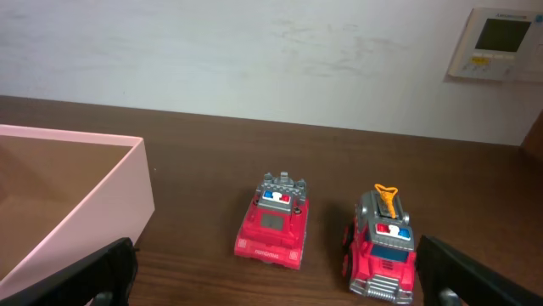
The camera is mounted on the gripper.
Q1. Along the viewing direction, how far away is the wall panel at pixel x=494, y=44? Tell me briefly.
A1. Roughly 51.1 centimetres.

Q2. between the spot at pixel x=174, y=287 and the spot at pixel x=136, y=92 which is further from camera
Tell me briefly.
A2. The spot at pixel x=136, y=92 is the more distant one.

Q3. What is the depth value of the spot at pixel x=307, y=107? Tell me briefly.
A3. Looks like 60.9 centimetres.

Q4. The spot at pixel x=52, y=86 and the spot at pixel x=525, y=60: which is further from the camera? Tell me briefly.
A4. The spot at pixel x=52, y=86 is further away.

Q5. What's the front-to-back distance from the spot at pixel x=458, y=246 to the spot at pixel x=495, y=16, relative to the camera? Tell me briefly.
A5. 14.9 centimetres, approximately.

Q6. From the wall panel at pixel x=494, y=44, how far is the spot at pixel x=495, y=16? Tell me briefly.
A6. approx 5.0 centimetres

